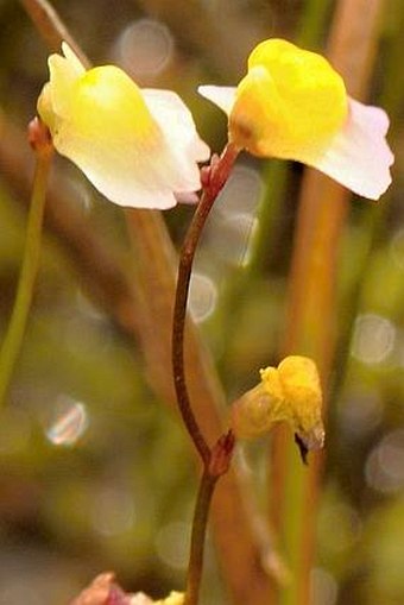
**Taking depth into account, what's the distance between the white and yellow flower at (305, 118) and the small white flower petal at (177, 140)? Answer in centimeters. Leave out the unit.**
0.7

**What depth would a depth sensor at the camera report for the small white flower petal at (177, 140)? Answer in centimeters. Leave out the unit.**
11.0

**For this image, determine the depth of the curved stem at (182, 291). Answer in centimeters. Leave out the unit.**
10.6

**At what distance from the camera does the white and yellow flower at (305, 118) appear? Answer in centimeters. Leave out the unit.**
10.9

**Report the depth value at the spot at pixel (370, 6). Answer in centimeters. Leave out the unit.**
14.3

